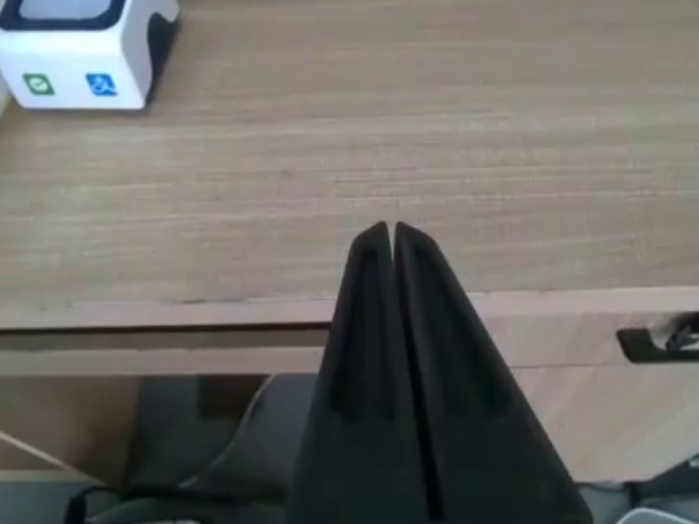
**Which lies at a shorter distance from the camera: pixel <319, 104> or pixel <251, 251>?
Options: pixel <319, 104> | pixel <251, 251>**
pixel <251, 251>

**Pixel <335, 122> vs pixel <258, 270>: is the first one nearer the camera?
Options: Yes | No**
No

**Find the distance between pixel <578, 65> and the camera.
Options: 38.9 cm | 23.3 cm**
38.9 cm

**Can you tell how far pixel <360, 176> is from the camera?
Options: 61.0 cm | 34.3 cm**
34.3 cm

